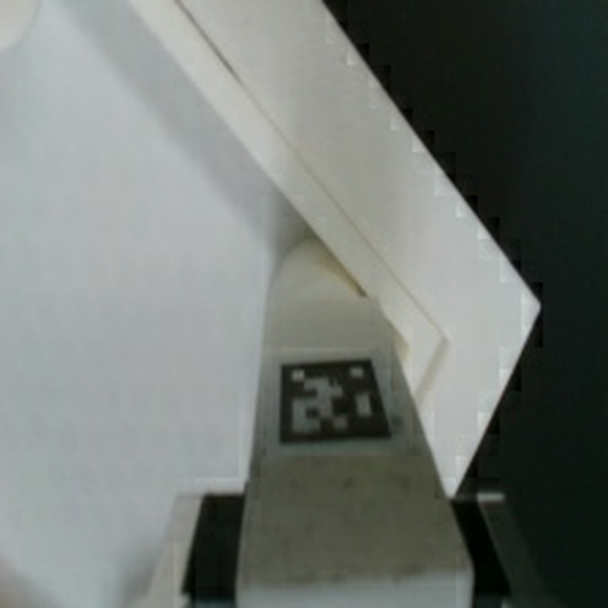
Taking depth into account, the leg at (x=316, y=267) and the point at (x=210, y=118) are 47 mm apart.
Taking depth into account, the point at (x=150, y=223) and the point at (x=270, y=96) are 53 mm apart.
Taking depth into account, the point at (x=286, y=321) and the point at (x=4, y=351) are 105 mm apart.
Taking depth into account, the point at (x=107, y=63) and the point at (x=90, y=530) are 93 mm apart.
